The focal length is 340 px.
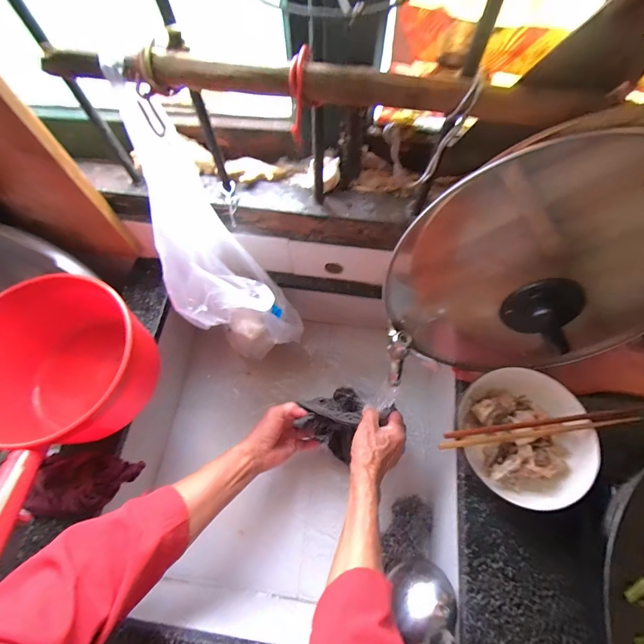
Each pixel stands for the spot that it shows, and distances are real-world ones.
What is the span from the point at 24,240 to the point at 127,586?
0.45 metres

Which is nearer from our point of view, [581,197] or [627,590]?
[581,197]

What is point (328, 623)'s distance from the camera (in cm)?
31.7

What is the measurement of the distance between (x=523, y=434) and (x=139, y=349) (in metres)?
0.45

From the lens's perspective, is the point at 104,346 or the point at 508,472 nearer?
the point at 508,472

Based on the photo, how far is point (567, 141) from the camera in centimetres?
25.2

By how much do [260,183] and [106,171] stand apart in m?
0.19

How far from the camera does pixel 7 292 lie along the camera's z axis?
362 millimetres

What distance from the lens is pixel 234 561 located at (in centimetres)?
53.7

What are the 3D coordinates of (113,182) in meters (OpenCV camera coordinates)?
(-0.261, -0.175, 0.428)

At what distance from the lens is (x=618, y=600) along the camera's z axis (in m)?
0.34

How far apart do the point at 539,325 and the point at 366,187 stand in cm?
25.2

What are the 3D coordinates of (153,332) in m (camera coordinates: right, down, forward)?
(-0.252, 0.015, 0.510)

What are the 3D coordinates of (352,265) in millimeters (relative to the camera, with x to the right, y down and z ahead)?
(51, -94, 571)

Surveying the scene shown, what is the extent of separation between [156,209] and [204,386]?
39.7 cm

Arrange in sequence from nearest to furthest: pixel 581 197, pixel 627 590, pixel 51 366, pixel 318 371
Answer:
pixel 581 197 < pixel 627 590 < pixel 51 366 < pixel 318 371

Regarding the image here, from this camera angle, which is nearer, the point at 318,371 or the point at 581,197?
the point at 581,197

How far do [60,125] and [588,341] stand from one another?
2.130 ft

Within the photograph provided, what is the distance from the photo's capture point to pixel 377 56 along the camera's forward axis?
32.7 cm

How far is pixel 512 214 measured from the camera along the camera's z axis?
0.998 feet

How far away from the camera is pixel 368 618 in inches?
12.43

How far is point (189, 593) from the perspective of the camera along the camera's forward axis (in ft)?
1.59

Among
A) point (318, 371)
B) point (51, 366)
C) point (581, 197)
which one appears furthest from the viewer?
point (318, 371)
